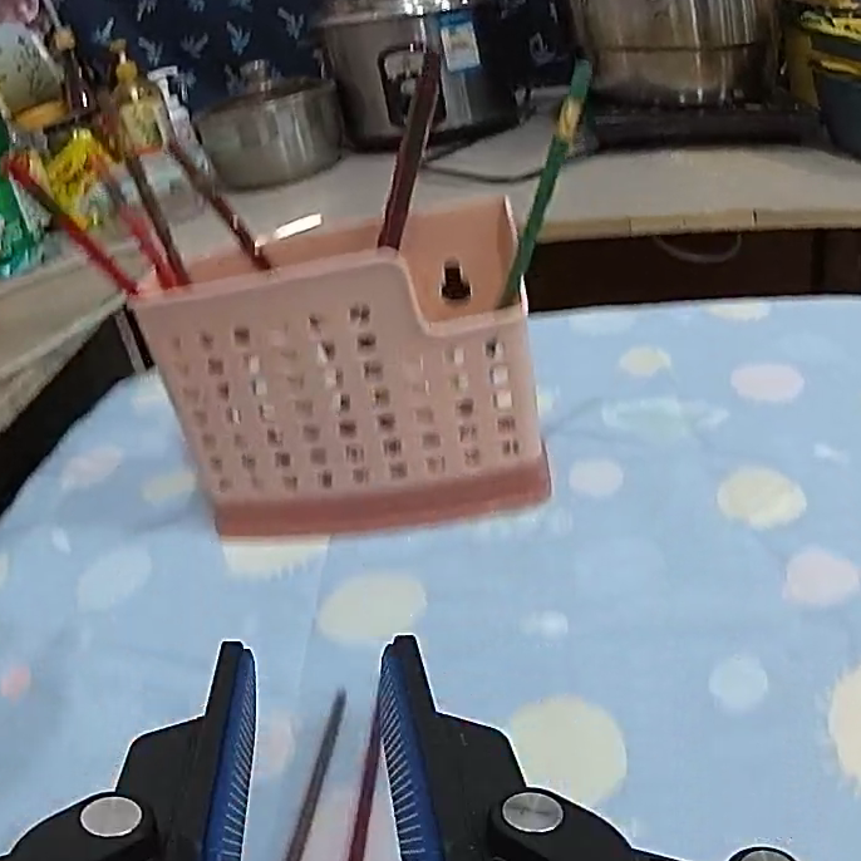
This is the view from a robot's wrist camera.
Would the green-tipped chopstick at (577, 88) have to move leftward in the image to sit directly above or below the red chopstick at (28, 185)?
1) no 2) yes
2
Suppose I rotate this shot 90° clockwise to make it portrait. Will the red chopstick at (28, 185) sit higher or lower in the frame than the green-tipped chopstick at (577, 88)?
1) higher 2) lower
1
